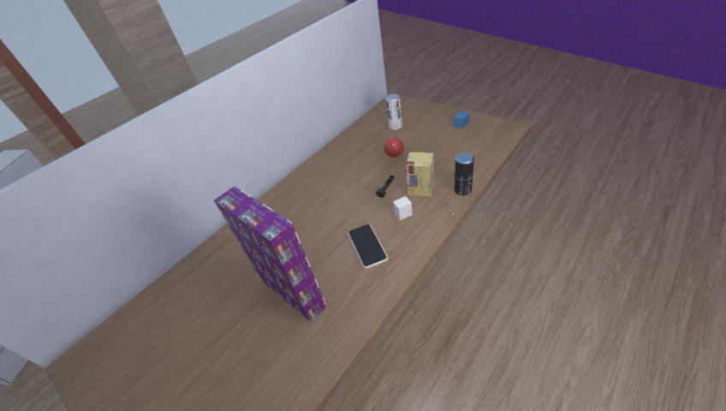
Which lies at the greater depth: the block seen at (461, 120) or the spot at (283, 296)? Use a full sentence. Measured from the camera, the farther of the block seen at (461, 120) and the spot at (283, 296) is the block seen at (461, 120).
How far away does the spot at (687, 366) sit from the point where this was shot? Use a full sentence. The spot at (687, 366) is at a depth of 135.3 centimeters.
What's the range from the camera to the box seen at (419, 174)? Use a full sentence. From the lens, the box seen at (419, 174) is about 109.5 centimeters away.
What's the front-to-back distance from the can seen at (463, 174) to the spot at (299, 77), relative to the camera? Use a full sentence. The additional distance from the camera to the spot at (299, 77), beyond the can seen at (463, 174), is 20.0 centimeters.
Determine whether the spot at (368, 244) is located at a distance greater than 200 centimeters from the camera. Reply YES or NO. NO
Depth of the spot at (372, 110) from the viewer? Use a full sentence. From the viewpoint of this photo, the spot at (372, 110) is 158.1 centimeters away.
